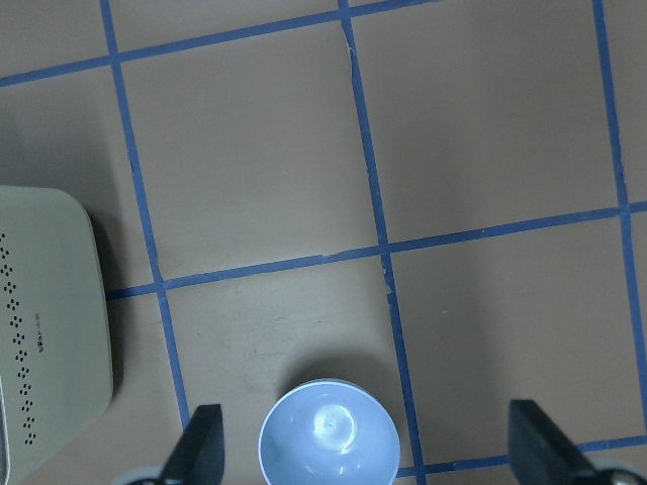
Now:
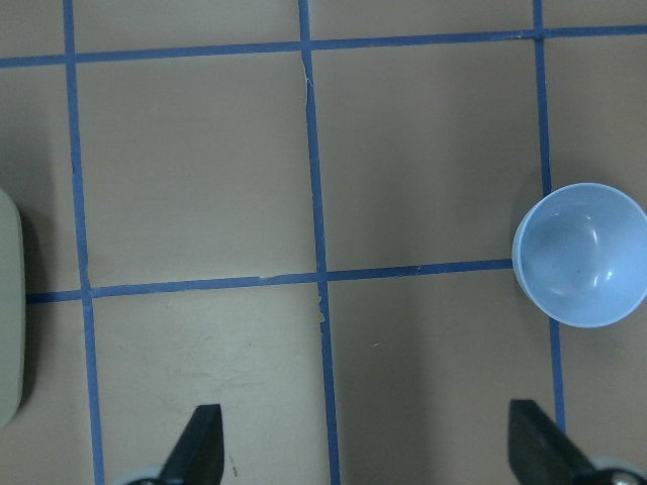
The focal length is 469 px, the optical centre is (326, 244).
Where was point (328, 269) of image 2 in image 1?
[389, 241]
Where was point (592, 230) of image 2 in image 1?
out of view
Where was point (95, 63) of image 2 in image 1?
[139, 60]
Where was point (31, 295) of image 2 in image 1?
[110, 292]
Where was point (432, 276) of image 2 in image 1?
[497, 237]
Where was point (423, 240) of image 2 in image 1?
[484, 202]
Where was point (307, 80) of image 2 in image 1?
[350, 49]
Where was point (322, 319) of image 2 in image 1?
[389, 291]
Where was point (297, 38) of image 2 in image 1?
[335, 7]
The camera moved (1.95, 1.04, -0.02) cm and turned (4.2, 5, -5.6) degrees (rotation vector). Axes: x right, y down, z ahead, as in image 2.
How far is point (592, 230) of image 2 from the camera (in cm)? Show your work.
Match in image 1: out of view, so can't triangulate
Depth by eye ≈ 48.2 cm
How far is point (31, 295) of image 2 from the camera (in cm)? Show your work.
Match in image 1: (110, 292)
Lens distortion: small
Corrected for the turn = (110, 292) rotated by (-4.2, -5, 5.6) degrees = (50, 305)
Parallax in x = 50 − 31 = 19 px
Pixels from centre = 50 − 326 = -276 px
Depth = (focal length × move right − pixels from centre × move ahead) / parallax = (469 × 1.95 − (-276) × (-0.02)) / 19 = (914.55 − 5.52) / 19 = 909.03 / 19 = 47.8 cm
